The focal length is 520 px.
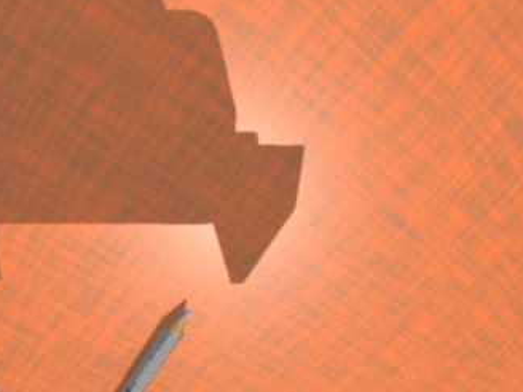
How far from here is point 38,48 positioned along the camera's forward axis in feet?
0.412

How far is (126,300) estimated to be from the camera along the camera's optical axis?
167mm

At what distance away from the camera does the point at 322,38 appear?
13.8 cm

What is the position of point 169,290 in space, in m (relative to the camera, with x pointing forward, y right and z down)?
(0.168, -0.030, 0.031)

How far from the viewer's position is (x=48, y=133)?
137 millimetres

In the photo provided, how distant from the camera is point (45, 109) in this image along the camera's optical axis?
0.133 m

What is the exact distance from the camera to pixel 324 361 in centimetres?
19.4

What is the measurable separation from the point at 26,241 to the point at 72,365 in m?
0.057

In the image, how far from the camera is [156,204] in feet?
0.501

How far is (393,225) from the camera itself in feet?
0.556

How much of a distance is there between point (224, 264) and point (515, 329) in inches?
5.37

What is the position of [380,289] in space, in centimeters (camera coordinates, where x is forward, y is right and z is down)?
(18.1, 4.3, 3.3)

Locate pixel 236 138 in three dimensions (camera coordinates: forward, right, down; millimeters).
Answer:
(147, -7, -17)

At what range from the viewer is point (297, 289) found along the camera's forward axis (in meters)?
0.175
